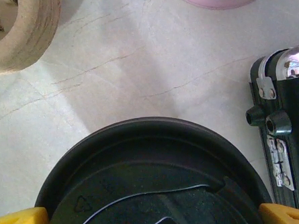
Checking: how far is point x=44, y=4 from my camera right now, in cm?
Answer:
Approx. 13.3 cm
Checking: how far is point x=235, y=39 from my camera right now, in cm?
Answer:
Approx. 19.2 cm
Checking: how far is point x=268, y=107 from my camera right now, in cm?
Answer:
Approx. 16.2 cm
